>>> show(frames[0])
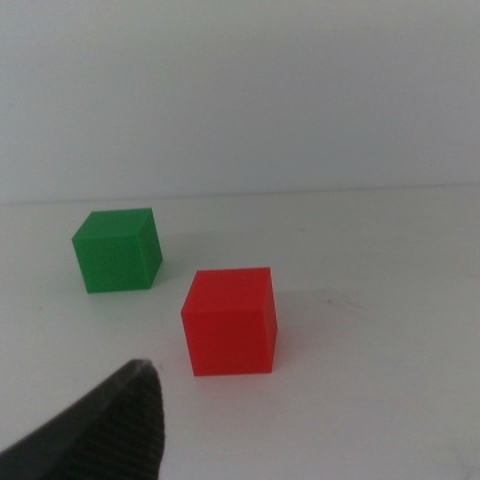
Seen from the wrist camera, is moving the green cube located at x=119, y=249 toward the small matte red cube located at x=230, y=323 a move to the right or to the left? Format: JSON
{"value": "right"}

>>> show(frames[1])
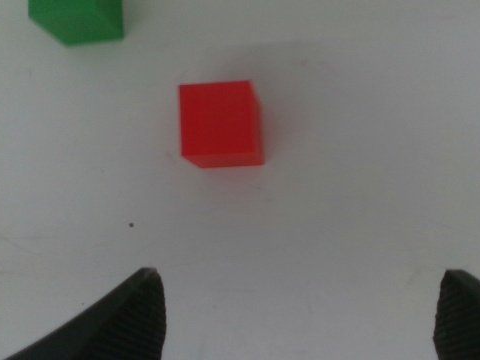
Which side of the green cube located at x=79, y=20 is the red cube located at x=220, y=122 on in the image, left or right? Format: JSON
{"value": "right"}

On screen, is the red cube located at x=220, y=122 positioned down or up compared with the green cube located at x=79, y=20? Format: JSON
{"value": "down"}

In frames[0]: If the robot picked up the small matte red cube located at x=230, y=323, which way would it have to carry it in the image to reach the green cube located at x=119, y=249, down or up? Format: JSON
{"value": "up"}

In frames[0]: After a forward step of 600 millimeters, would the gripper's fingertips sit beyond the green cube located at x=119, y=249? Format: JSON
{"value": true}

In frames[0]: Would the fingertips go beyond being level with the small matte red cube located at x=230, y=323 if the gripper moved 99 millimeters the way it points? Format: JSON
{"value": false}

